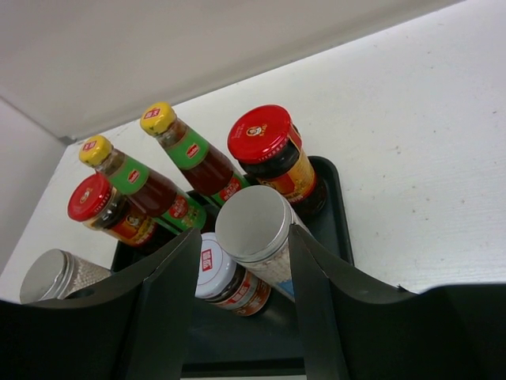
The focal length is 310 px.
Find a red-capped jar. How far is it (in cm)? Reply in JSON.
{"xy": [264, 138], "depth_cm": 28.3}
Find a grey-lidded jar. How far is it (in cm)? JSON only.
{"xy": [58, 273], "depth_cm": 29.2}
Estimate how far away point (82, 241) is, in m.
0.559
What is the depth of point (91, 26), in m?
0.567
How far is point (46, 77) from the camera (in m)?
0.685
